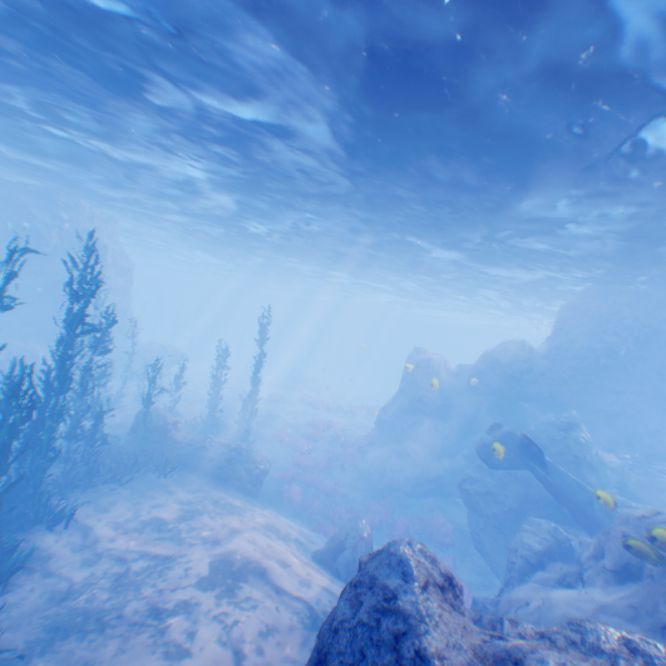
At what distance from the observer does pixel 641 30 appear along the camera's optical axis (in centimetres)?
640

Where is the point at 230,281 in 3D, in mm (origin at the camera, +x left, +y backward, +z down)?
(18499, -73575, -9506)

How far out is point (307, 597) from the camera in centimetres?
904

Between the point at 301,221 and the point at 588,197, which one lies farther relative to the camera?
the point at 301,221

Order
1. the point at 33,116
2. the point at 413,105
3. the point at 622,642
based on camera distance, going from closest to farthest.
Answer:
the point at 622,642 → the point at 413,105 → the point at 33,116

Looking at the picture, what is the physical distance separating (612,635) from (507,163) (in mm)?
11319

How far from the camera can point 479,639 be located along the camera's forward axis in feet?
16.7

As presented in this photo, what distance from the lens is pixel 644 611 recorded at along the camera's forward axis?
24.5ft

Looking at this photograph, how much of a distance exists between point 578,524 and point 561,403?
10.6 m

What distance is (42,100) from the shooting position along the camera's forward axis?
46.2 ft

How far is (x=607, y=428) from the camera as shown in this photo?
74.2 ft

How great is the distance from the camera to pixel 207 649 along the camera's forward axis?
7252 mm

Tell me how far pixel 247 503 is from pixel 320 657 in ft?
38.8

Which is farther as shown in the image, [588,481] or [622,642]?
[588,481]

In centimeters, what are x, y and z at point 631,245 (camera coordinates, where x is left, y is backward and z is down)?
(-1270, -1629, -375)

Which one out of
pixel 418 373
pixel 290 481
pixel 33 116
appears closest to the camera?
pixel 33 116

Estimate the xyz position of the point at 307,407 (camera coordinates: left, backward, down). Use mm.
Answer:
(2123, -35823, 6438)

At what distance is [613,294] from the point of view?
22936 mm

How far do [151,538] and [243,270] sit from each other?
4341 centimetres

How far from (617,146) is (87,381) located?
1725 centimetres

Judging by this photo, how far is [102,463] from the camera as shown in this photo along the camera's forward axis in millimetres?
15502

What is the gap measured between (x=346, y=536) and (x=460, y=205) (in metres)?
12.9

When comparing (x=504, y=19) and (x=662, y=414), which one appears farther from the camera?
(x=662, y=414)
